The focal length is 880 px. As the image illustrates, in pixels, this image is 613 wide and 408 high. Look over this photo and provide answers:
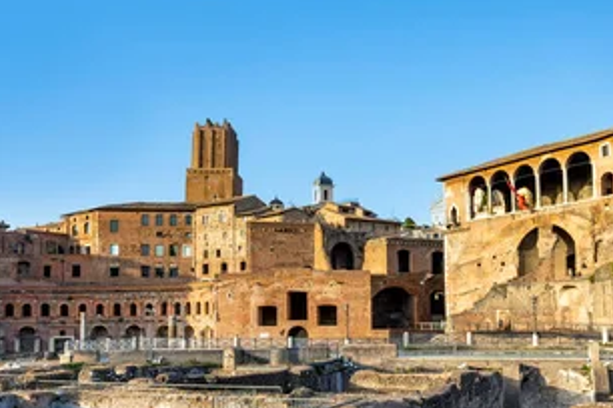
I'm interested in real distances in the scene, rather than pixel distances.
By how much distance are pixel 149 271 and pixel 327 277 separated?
78.4ft

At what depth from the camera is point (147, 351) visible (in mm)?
41962

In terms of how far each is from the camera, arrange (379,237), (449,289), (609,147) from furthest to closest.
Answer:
(379,237) > (449,289) > (609,147)

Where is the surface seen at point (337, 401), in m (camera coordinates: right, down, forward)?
(0.51, 3.16, 14.28)

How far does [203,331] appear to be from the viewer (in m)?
69.9

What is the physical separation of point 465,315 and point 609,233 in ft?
29.3

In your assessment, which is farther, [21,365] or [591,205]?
[591,205]

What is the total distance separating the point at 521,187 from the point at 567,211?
7.05 meters

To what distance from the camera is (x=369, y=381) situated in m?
22.4

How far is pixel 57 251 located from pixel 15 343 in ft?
33.5

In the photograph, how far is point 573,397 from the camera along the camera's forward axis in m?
28.2

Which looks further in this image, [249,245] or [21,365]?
[249,245]

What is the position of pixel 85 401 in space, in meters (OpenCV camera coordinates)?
(-3.87, 3.46, 15.89)

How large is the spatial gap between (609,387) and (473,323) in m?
18.2

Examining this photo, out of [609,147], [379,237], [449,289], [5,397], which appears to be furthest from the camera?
[379,237]

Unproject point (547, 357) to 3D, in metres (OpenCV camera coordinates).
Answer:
(8.69, 5.51, 31.51)

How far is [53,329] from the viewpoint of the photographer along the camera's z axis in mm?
72090

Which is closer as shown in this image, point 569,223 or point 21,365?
point 21,365

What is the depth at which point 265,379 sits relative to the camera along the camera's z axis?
2330 cm

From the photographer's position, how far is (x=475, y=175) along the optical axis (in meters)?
56.8

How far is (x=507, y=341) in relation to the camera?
36.3 m

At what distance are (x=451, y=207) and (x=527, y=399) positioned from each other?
3215 centimetres

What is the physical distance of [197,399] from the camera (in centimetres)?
1462
